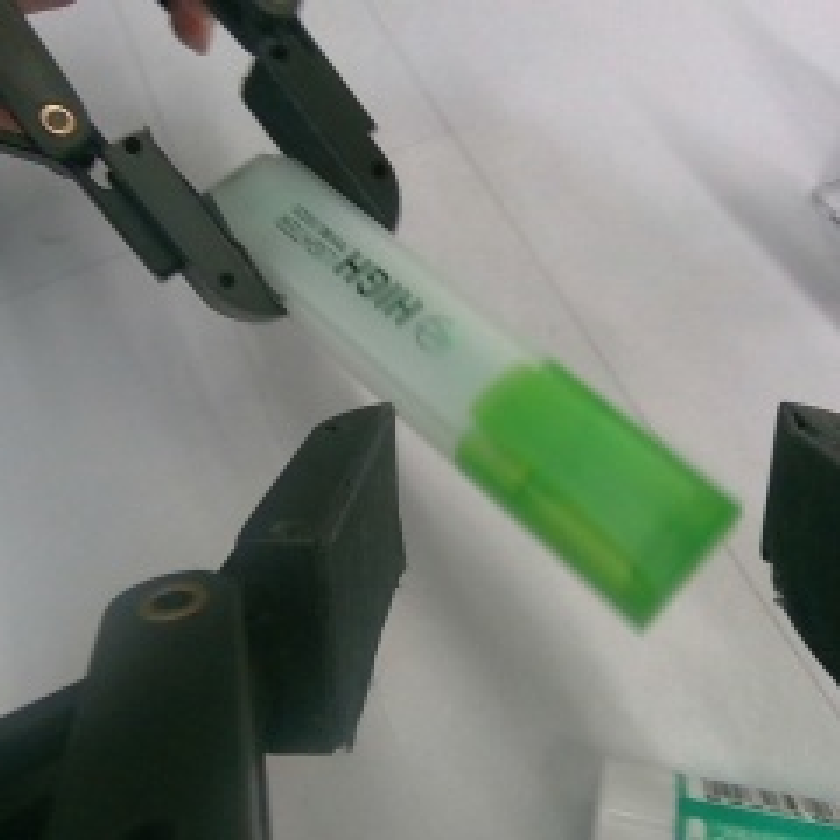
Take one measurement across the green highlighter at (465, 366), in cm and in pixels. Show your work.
Real size: about 2.1 cm
Endpoints: (415, 425), (497, 330)
Size in the image = sqrt((497 - 415)^2 + (425 - 330)^2) = 125 px
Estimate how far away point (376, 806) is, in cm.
16.6
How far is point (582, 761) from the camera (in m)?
0.17
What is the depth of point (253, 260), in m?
0.14
